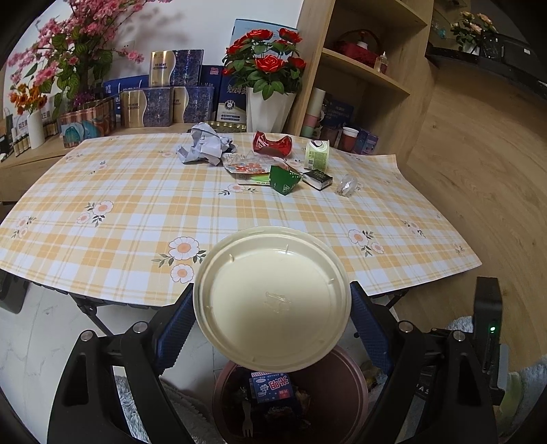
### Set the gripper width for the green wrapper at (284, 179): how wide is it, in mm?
48 mm

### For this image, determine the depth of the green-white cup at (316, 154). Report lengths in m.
0.452 m

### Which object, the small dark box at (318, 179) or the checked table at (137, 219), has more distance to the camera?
The small dark box

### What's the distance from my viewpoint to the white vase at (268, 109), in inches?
23.9 in

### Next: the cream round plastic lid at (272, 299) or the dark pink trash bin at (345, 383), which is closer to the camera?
The cream round plastic lid

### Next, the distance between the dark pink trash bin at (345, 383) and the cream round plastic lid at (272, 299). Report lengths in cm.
34.5 cm

